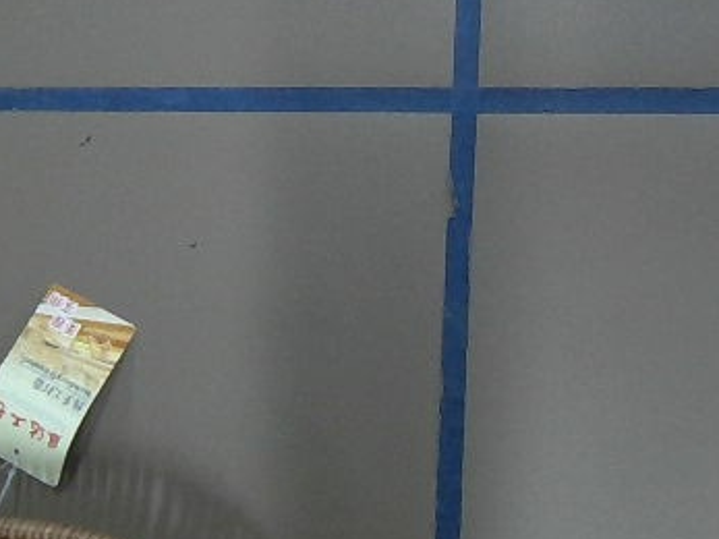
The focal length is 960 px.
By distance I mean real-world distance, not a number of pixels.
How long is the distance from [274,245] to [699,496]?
190mm

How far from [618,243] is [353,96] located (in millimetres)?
121

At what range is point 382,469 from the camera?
1.238ft

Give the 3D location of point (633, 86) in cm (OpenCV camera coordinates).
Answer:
(10.4, -7.0, 35.5)

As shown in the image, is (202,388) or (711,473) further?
(202,388)

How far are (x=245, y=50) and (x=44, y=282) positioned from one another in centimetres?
12.8

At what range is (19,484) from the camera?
41.5cm

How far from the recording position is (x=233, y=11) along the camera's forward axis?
40.0 centimetres

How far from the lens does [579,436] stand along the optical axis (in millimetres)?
358

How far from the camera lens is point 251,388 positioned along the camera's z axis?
1.287ft

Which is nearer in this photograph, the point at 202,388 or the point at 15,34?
the point at 202,388

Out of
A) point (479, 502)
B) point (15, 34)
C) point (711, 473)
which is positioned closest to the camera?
point (711, 473)

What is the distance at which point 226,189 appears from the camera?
0.398 m

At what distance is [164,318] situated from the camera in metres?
0.403

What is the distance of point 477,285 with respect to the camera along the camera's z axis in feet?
1.212

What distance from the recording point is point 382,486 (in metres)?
0.377

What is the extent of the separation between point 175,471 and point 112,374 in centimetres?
4.7

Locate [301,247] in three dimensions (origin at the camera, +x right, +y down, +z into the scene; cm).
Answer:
(-2.3, -0.9, 38.9)

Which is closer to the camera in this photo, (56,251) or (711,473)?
(711,473)

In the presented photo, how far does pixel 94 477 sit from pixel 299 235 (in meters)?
0.129

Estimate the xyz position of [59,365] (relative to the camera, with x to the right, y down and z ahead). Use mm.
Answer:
(-120, 39, 407)

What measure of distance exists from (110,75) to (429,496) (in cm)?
21.7

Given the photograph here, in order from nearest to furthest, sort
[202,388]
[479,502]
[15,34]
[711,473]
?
1. [711,473]
2. [479,502]
3. [202,388]
4. [15,34]
